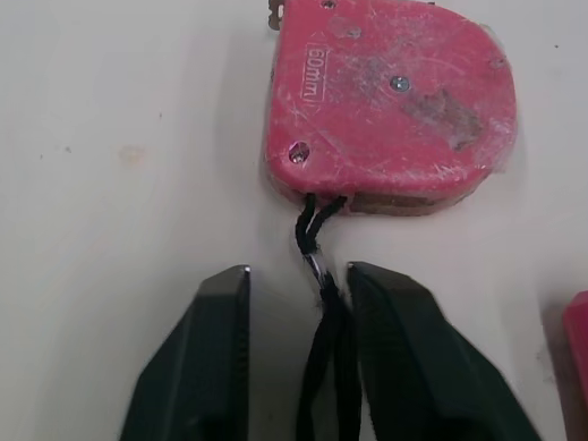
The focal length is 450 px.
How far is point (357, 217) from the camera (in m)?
0.110
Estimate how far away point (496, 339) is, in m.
0.097
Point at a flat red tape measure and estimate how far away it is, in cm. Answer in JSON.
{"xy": [389, 99], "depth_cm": 10.5}
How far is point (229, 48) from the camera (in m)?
0.134
